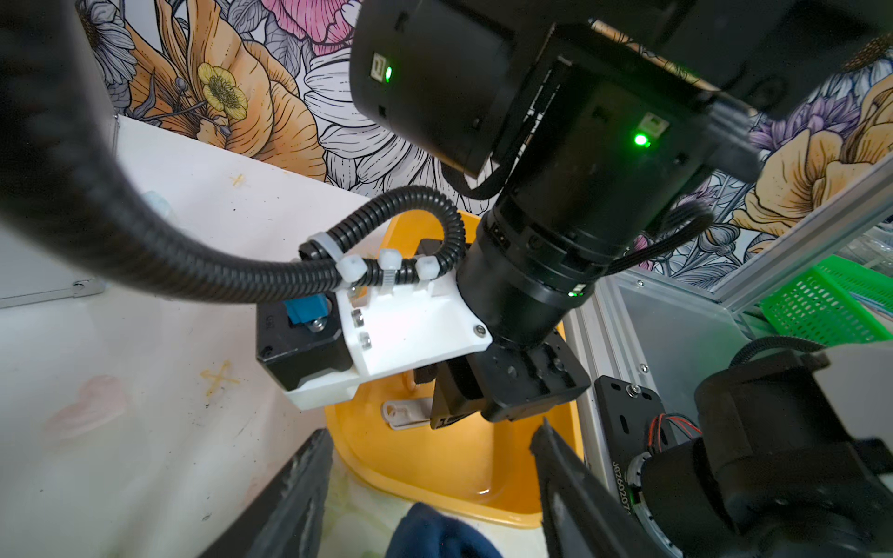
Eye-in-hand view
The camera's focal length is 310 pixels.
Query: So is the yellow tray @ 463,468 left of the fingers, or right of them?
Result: Right.
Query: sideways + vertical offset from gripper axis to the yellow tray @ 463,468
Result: 0.8 inches to the right, then 5.4 inches down.
